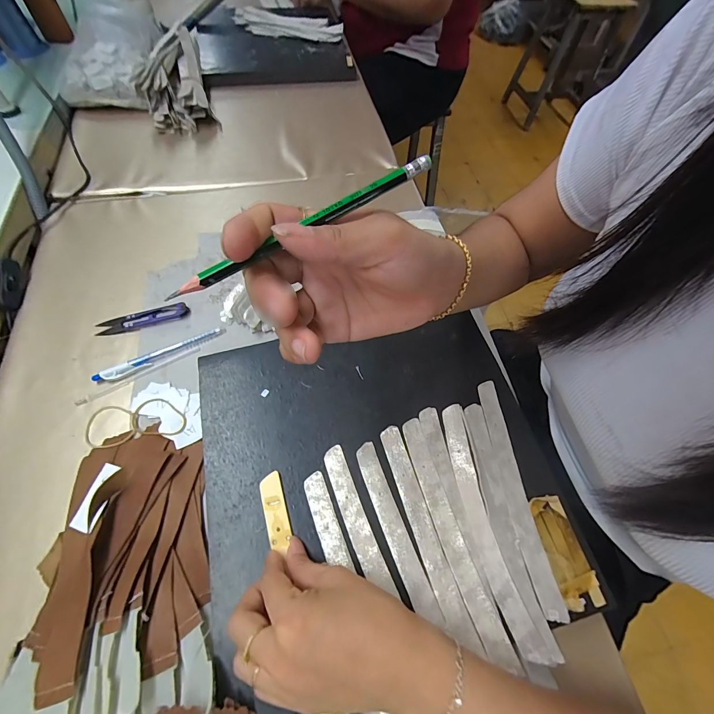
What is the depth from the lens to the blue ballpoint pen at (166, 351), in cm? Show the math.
Edges: (94, 382), (225, 330)
Physical size across the view ≈ 15.3 cm
Apparent size = sqrt((225 - 94)^2 + (382 - 330)^2) = 141 px
Focal length ≈ 350 px
Distance from the camera = focal length * physical size / apparent size = 350 * 15.3 / 141 = 38.0 cm
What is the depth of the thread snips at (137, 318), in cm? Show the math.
Edges: (96, 333), (190, 310)
Physical size across the view ≈ 11.1 cm
Apparent size = sqrt((190 - 96)^2 + (333 - 310)^2) = 97 px
Distance from the camera = focal length * physical size / apparent size = 350 * 11.1 / 97 = 40.1 cm
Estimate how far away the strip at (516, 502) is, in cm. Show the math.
Edges: (478, 386), (556, 622)
Physical size across the view ≈ 22.3 cm
Apparent size = sqrt((556 - 478)^2 + (622 - 386)^2) = 249 px
Distance from the camera = focal length * physical size / apparent size = 350 * 22.3 / 249 = 31.3 cm
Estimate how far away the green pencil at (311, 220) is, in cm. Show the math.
Edges: (167, 299), (431, 161)
Physical size across the view ≈ 14.8 cm
Apparent size = sqrt((431 - 167)^2 + (299 - 161)^2) = 298 px
Distance from the camera = focal length * physical size / apparent size = 350 * 14.8 / 298 = 17.4 cm
